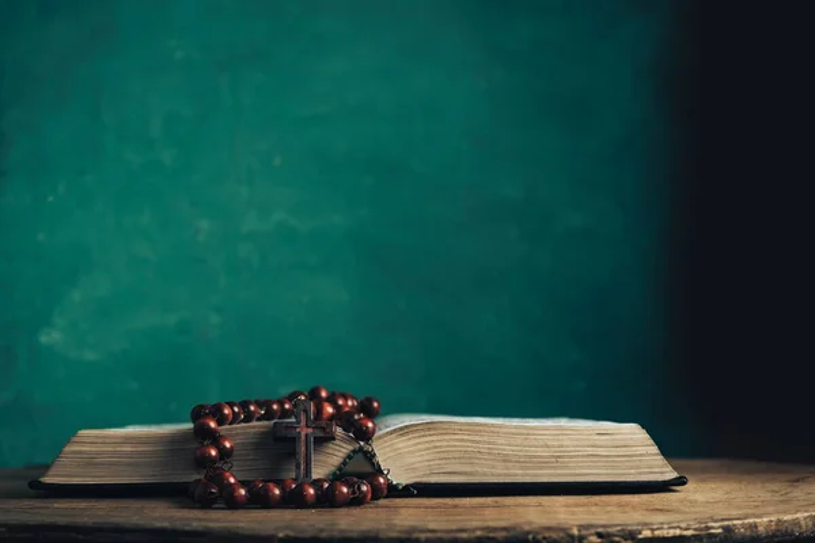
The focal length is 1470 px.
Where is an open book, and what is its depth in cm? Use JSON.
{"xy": [395, 452], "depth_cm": 69.9}
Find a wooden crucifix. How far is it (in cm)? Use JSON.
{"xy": [304, 437], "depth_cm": 67.9}
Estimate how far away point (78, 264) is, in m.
1.010
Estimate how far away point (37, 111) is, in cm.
100.0
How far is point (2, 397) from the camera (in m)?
0.983
